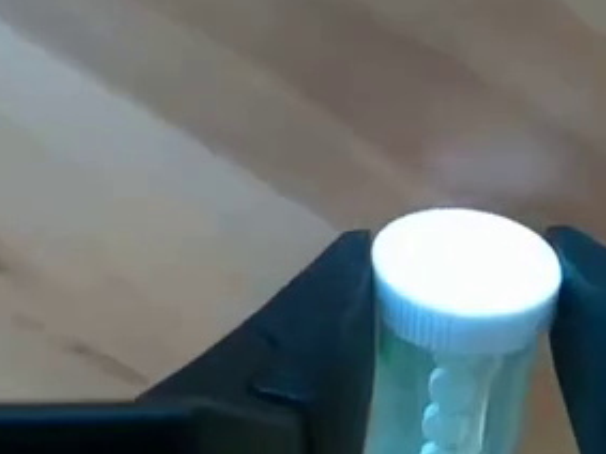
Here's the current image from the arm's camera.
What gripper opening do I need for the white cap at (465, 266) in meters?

about 0.024 meters

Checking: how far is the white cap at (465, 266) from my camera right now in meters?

about 0.093 meters

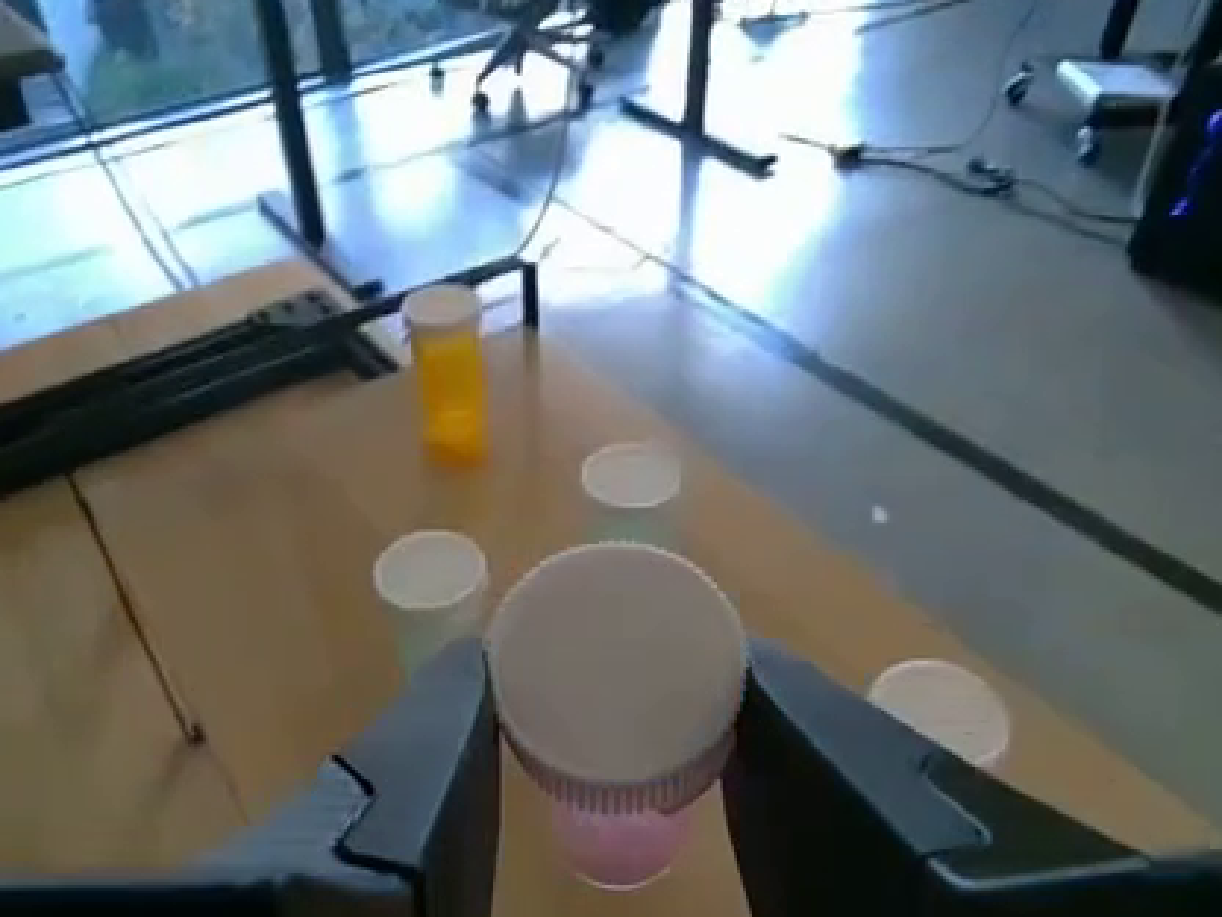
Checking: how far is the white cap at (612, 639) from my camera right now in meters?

about 0.094 meters

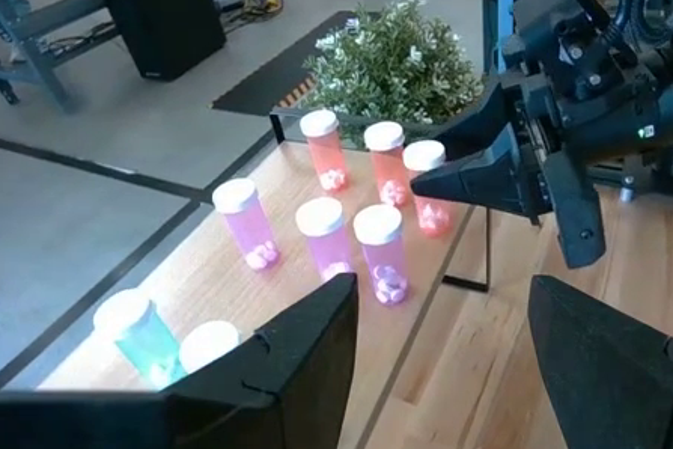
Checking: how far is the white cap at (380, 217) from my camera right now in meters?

about 0.270 meters

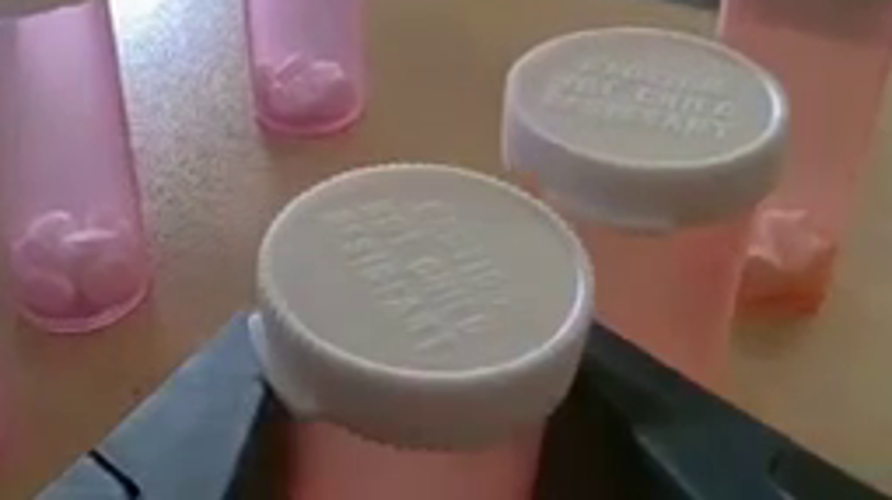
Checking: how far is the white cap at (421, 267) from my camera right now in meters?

about 0.088 meters

